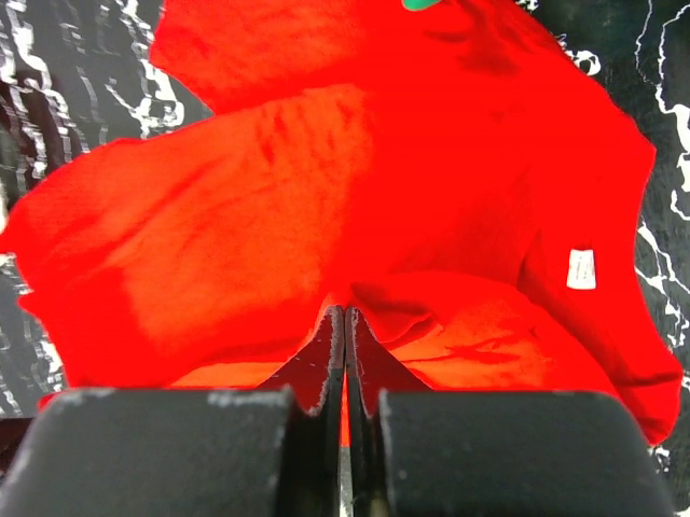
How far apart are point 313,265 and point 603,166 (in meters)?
0.224

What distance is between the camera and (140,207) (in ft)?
1.355

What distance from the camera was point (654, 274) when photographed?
27.4 cm

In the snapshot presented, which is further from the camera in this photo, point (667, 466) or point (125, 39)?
point (125, 39)

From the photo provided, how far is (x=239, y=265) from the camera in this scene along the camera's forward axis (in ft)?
1.272

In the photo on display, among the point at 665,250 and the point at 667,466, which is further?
the point at 667,466

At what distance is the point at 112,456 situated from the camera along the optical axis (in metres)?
0.031

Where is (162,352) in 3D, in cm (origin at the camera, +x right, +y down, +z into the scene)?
(-19.9, 9.5, 44.6)

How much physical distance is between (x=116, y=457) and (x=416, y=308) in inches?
11.29

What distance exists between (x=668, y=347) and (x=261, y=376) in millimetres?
319

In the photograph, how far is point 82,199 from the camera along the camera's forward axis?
17.29 inches

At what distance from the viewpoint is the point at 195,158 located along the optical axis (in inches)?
14.85

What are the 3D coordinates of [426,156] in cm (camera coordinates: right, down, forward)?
(5.6, -7.8, 30.8)

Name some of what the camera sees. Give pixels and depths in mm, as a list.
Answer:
- small white label (580, 269): 280 mm

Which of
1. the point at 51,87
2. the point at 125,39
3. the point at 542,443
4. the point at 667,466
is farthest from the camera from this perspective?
the point at 51,87

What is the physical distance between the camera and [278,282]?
14.85 inches

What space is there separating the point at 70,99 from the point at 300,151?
26.2cm

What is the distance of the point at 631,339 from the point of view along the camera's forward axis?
0.284 m
